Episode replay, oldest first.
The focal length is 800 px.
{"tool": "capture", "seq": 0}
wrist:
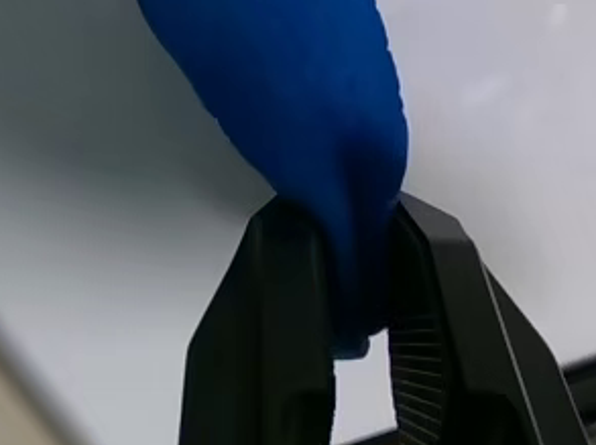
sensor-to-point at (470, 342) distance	91 mm
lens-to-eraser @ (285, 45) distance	119 mm
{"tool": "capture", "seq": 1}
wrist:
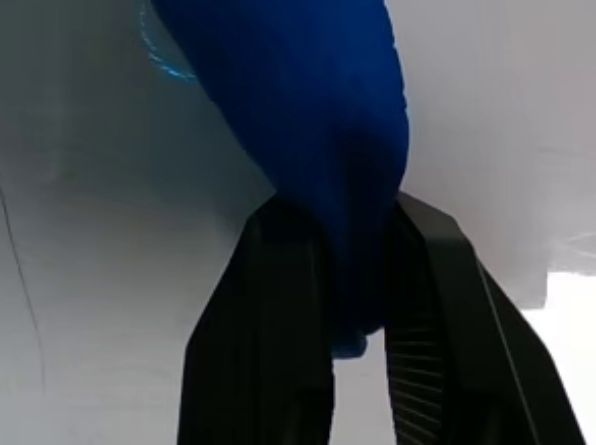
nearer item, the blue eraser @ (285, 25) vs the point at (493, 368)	The point at (493, 368)
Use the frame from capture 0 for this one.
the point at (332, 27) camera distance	120 mm
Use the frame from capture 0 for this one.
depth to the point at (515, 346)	94 mm
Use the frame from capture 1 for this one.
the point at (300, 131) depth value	118 mm
